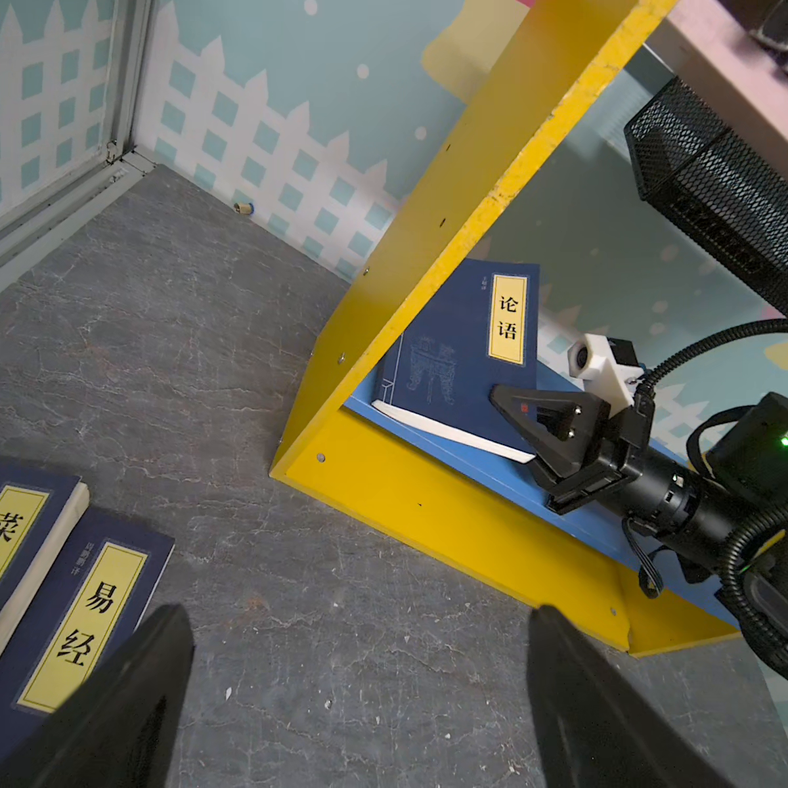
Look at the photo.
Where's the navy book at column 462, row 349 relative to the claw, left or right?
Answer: right
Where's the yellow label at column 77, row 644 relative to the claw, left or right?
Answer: left
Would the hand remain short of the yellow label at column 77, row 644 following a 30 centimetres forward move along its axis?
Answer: no
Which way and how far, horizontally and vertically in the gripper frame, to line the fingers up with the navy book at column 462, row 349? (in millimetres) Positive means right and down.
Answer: 96, 58
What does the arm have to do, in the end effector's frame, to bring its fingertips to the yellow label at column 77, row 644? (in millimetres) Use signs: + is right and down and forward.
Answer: -172, 175, 119
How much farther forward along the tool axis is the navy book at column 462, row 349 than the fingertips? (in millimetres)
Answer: 286
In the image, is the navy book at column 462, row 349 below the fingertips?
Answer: no
